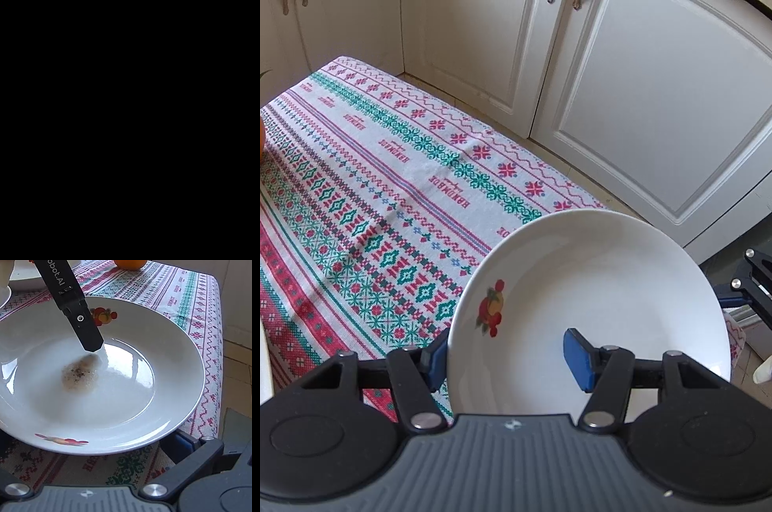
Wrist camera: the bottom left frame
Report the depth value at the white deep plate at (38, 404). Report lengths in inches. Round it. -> Around 6 in.
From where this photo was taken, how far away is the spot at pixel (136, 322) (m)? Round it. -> Close to 0.21 m.
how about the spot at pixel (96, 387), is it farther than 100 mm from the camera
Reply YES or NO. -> YES.
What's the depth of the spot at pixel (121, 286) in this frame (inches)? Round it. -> I'd say 15 in.
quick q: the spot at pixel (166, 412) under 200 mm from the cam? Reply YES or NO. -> YES.
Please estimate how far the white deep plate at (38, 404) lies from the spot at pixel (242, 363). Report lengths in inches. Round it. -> ~51 in
